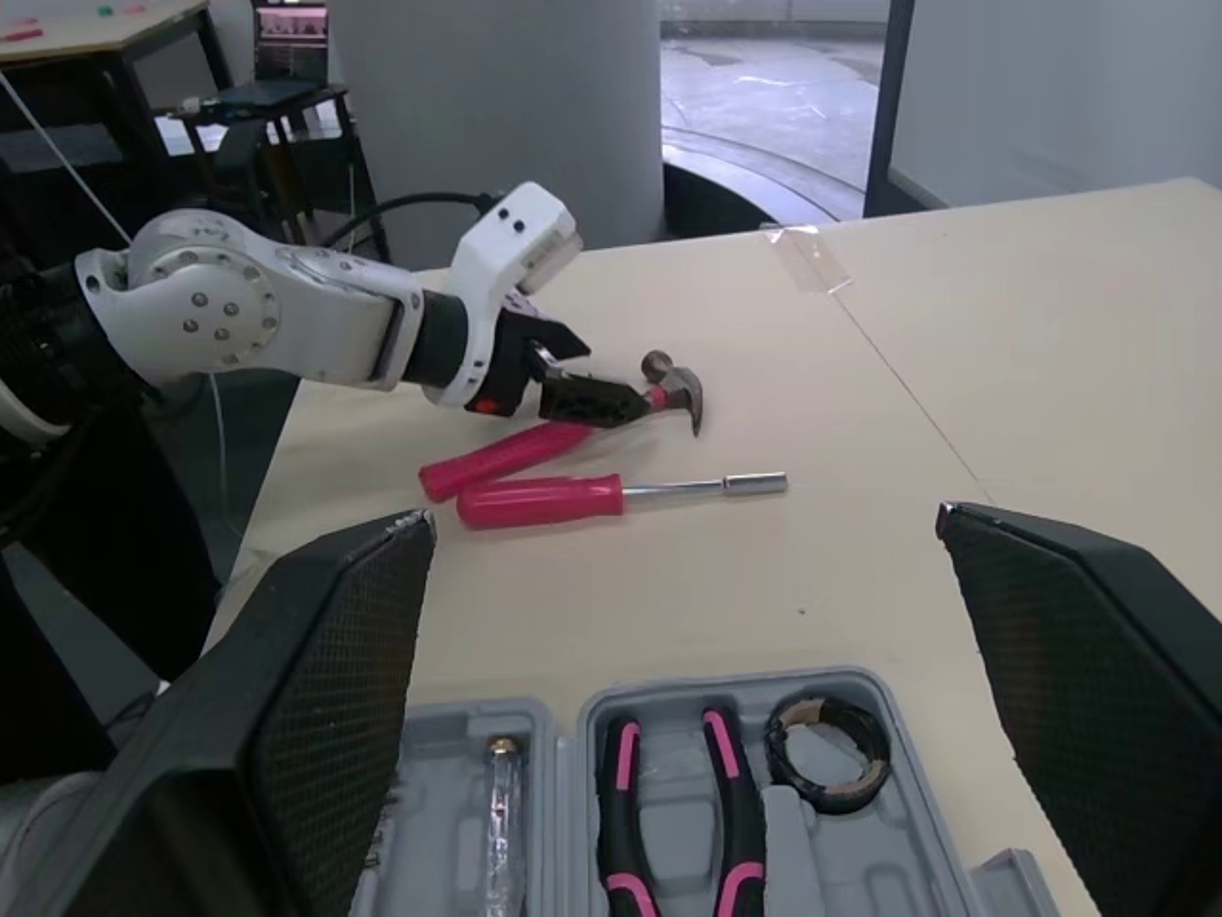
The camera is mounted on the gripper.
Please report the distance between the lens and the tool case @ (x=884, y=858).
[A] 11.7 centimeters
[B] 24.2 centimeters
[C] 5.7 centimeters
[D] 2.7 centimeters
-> B
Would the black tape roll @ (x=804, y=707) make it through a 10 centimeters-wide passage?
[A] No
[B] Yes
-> B
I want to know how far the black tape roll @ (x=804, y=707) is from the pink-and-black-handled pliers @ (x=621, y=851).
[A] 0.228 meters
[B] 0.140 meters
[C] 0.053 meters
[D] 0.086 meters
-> D
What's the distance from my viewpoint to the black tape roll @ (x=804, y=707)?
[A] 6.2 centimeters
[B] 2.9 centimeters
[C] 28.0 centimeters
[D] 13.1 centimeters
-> C
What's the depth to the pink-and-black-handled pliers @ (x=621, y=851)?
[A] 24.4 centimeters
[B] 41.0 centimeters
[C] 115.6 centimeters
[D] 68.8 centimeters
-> A
